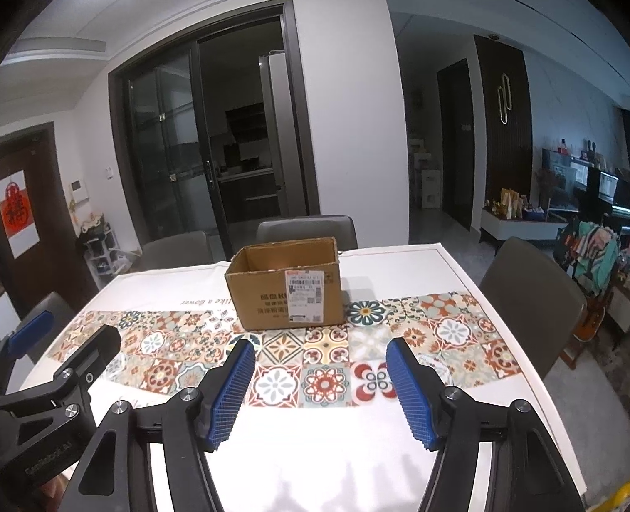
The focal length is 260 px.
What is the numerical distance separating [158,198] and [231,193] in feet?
5.951

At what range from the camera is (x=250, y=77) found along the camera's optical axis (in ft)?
9.541

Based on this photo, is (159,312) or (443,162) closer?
(159,312)

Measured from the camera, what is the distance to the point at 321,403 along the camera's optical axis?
36.5 centimetres

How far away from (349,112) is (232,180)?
253.9 cm

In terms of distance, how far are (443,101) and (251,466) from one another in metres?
3.848

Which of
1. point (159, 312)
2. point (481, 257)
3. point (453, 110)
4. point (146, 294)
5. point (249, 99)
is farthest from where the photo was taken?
point (249, 99)

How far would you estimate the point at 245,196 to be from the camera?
139.28 inches

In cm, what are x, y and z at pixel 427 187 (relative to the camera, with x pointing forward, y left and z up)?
(334.7, -159.9, 100.8)

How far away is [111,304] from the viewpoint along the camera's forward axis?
734 millimetres

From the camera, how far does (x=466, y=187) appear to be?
2.596 meters

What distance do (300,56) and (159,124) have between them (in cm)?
113.6

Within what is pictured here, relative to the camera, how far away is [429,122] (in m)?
3.033

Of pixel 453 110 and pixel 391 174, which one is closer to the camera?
pixel 391 174

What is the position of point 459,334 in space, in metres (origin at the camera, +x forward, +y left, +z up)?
(0.451, -0.299, -0.157)

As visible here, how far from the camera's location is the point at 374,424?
318 mm

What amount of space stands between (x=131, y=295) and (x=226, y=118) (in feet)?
10.876

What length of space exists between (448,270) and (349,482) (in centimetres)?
61.1

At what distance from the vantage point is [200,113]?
1.446 m

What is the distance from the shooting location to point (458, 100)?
2260 millimetres

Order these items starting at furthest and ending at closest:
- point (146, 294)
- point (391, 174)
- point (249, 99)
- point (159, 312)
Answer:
point (249, 99) > point (391, 174) > point (146, 294) > point (159, 312)

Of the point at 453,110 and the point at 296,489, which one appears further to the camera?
the point at 453,110

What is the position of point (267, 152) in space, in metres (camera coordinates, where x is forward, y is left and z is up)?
(3.571, 0.712, 1.546)
